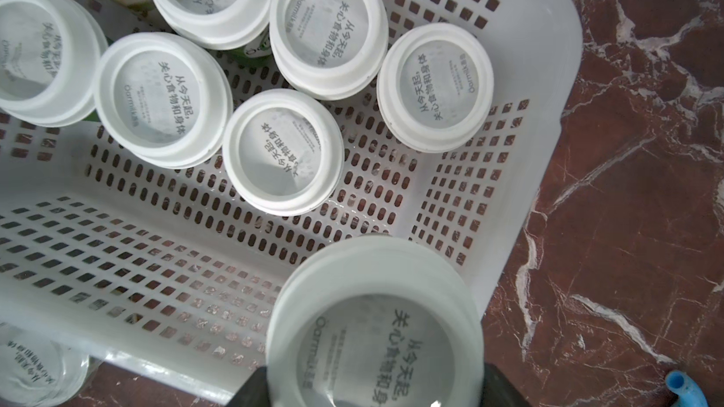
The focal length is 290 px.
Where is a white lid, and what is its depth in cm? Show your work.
Pixel: (329, 26)
Opposite edges: (270, 28), (387, 28)
Size in the image = 387 - 270 = 117 px
Physical size ≈ 6.7 cm
Depth = focal length × physical size / size in the image = 290 × 6.7 / 117 = 16.6 cm
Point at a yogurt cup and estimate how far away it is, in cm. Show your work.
Pixel: (282, 141)
Opposite edges: (222, 152), (343, 152)
Size in the image = 343 - 222 = 121 px
Physical size ≈ 6.9 cm
Depth = focal length × physical size / size in the image = 290 × 6.9 / 121 = 16.5 cm
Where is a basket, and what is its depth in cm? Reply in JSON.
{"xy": [122, 255], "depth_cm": 20.8}
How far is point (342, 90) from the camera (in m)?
0.177
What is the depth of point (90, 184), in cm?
24.5
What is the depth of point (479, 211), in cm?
18.3
